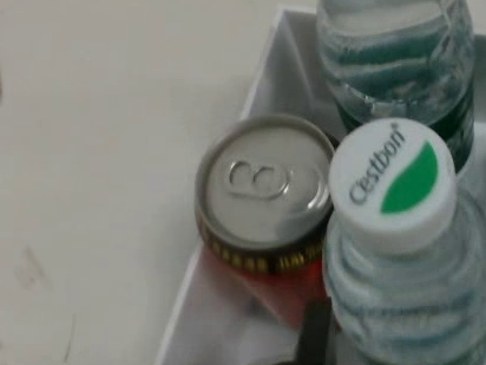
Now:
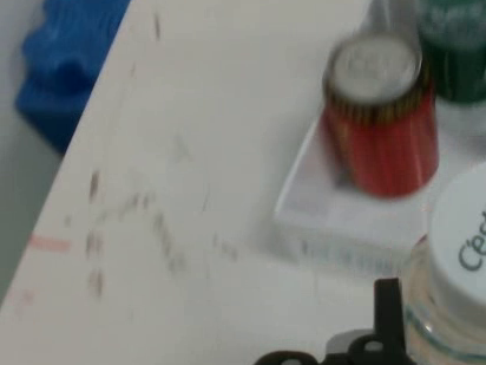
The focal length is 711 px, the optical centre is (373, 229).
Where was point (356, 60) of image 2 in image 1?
[239, 175]
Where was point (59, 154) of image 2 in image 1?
out of view
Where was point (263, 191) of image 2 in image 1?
[148, 326]
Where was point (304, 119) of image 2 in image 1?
hidden
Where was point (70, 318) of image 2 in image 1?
out of view
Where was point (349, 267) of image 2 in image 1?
out of view
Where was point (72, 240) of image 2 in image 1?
out of view
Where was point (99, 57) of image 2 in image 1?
out of view
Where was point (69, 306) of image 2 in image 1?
out of view
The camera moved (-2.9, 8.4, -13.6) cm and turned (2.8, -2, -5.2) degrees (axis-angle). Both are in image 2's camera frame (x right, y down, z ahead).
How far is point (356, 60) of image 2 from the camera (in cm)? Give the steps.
In image 1: (239, 175)
Lens distortion: small
Corrected for the turn = (239, 175) rotated by (-2.8, 2, 5.2) degrees = (269, 199)
Parallax in y = 199 - 60 = 139 px
Pixels from centre = 199 - 229 = -30 px
Depth = (focal length * move down - pixels from centre * move ahead) / parallax = (711 * 8.4 - (-30) * (-13.6)) / 139 = (5972.4 - 408) / 139 = 5564.4 / 139 = 40.0 cm
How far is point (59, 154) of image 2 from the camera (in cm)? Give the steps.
In image 1: out of view, so can't triangulate
Depth ~ 75.0 cm
